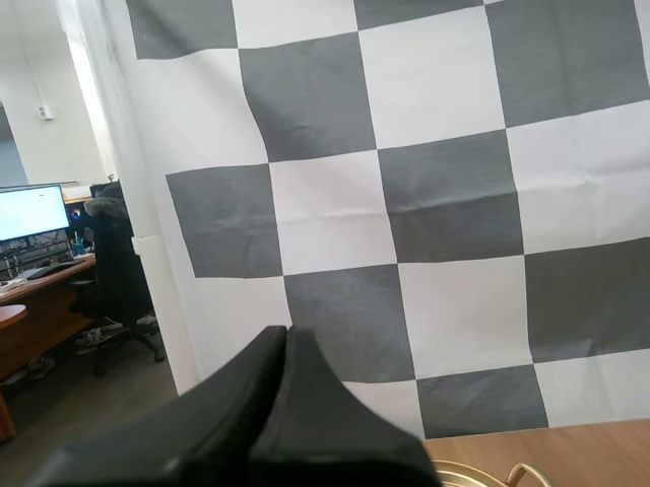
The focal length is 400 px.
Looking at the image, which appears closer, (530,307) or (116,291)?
(530,307)

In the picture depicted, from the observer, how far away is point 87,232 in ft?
11.72

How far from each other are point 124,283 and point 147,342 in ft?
1.78

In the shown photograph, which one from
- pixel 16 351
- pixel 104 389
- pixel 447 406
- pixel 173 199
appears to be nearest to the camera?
pixel 447 406

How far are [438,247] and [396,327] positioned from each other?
0.12 metres

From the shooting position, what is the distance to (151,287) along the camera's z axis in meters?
0.58

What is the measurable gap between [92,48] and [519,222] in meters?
0.61

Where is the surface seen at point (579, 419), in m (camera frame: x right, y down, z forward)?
(0.313, 0.225, 0.495)

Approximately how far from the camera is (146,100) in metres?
0.54

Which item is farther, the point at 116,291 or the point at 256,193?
the point at 116,291

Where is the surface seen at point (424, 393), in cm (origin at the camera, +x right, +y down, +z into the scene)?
(12.1, 20.0, 52.2)

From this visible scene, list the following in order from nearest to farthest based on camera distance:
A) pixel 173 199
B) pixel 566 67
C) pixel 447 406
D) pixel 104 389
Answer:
pixel 566 67 < pixel 447 406 < pixel 173 199 < pixel 104 389

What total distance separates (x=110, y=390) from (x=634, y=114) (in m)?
2.95

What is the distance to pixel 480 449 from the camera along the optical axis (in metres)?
0.48

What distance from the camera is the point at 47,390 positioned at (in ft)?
8.83

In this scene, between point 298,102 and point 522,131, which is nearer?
point 522,131

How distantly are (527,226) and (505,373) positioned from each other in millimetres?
198

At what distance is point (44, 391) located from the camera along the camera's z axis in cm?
268.2

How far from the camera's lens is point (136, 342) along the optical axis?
3.28m

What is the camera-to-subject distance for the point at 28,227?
10.537 ft

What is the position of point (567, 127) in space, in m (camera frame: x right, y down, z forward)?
(0.277, -0.136, 0.461)

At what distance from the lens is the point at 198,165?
1.781 feet

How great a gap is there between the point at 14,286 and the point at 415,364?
112.97 inches
